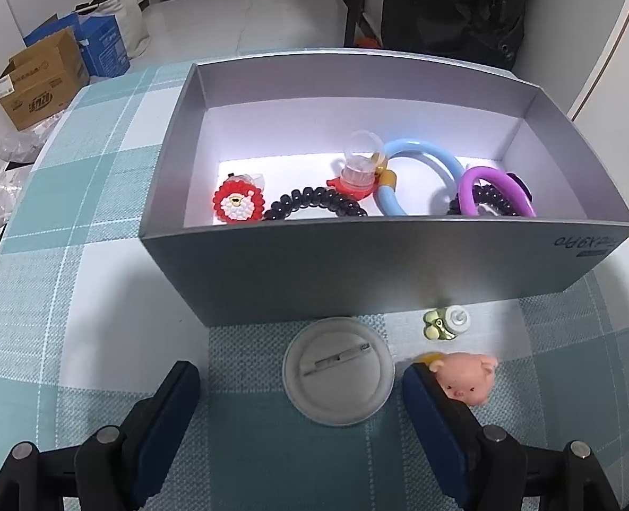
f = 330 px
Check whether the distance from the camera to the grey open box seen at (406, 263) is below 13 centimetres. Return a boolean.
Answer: true
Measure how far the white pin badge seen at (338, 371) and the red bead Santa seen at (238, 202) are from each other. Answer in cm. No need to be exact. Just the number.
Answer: 8
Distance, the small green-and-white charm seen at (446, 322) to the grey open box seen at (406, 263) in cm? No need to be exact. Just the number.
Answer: 4
